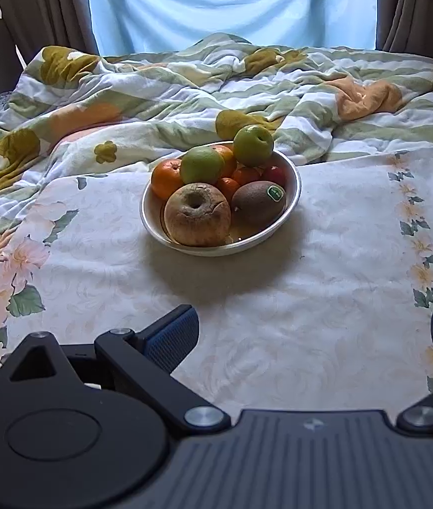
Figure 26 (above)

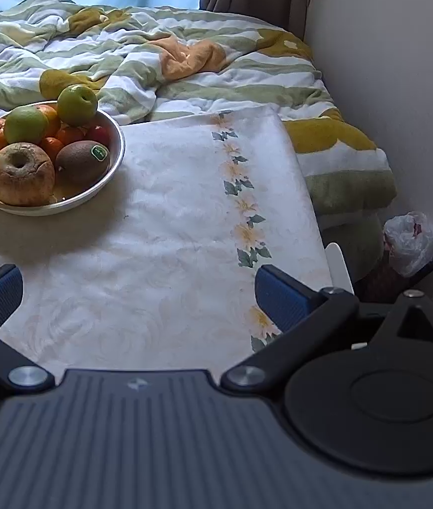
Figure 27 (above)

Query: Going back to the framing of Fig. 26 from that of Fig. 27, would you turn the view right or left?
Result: left
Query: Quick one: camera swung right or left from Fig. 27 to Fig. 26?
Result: left
